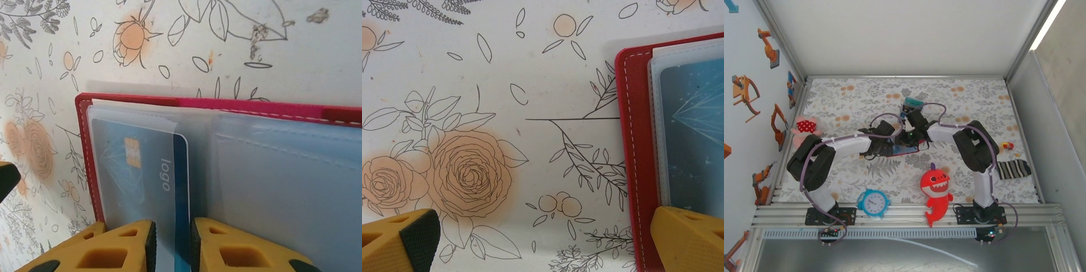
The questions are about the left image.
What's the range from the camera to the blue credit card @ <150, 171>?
9.9 centimetres
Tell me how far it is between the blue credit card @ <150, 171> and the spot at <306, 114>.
5.7 centimetres
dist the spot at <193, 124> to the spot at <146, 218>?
4.7 centimetres
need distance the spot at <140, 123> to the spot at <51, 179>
10.9 centimetres
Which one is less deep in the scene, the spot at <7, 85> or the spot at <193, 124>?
the spot at <193, 124>
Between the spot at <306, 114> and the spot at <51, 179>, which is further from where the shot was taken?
the spot at <51, 179>
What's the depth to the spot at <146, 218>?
10.7 centimetres
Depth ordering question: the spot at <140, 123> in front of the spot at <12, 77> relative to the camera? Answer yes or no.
yes
